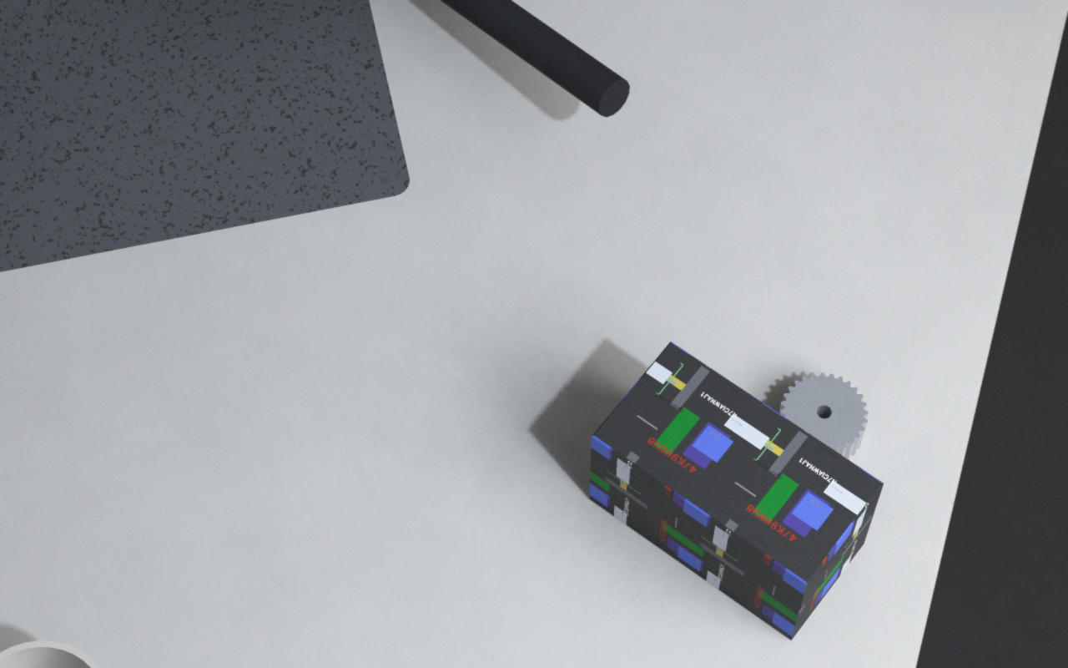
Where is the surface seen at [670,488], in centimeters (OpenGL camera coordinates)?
(6.3, -7.1, -100.8)

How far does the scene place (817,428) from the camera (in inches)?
42.56

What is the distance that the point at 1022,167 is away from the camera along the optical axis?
1174 millimetres

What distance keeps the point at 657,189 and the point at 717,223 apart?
0.125ft

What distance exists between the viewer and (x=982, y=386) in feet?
6.44

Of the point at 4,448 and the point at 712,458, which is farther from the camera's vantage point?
the point at 4,448

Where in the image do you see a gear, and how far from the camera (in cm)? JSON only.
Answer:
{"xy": [828, 412], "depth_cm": 109.1}

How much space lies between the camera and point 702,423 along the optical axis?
1023 mm

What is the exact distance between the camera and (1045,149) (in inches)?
81.76

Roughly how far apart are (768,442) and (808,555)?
0.06 metres

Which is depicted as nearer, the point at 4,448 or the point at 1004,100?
the point at 4,448

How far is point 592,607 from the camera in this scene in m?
1.06

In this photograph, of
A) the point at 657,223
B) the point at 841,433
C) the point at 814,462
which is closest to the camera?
the point at 814,462

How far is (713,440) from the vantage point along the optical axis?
1.02m

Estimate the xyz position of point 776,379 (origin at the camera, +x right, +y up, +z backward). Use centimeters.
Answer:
(12.3, -2.3, -111.7)

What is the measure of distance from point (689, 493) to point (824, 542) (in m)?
0.07

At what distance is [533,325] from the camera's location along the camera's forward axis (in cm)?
113.3

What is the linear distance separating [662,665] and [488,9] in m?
0.35
